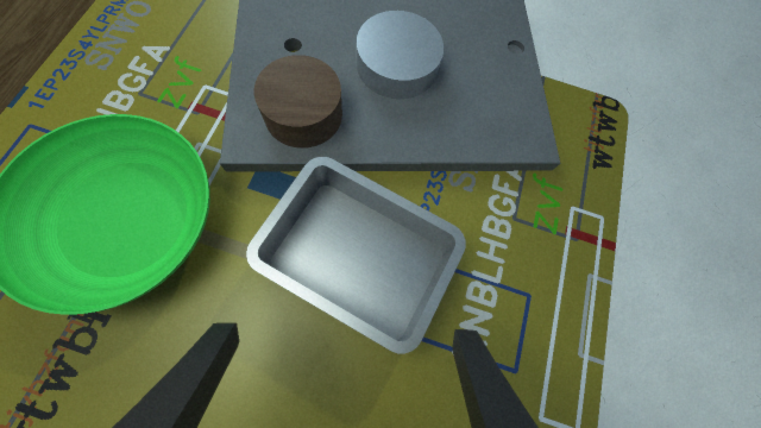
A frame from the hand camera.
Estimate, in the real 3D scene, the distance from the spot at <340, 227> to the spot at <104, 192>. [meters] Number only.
0.123
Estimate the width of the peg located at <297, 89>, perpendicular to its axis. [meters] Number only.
0.044
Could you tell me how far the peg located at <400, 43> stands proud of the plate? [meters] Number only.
0.016
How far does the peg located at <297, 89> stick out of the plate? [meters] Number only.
0.021
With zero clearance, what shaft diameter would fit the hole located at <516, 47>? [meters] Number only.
0.011
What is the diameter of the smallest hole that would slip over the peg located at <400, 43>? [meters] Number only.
0.050
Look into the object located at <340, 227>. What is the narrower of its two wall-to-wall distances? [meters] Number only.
0.053
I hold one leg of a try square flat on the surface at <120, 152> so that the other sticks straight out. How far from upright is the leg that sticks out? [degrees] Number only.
33
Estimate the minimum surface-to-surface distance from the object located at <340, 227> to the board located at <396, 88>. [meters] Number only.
0.006
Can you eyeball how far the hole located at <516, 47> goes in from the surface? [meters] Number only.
0.003
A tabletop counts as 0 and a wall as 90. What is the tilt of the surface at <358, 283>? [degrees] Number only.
0
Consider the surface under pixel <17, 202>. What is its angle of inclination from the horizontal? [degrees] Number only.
49
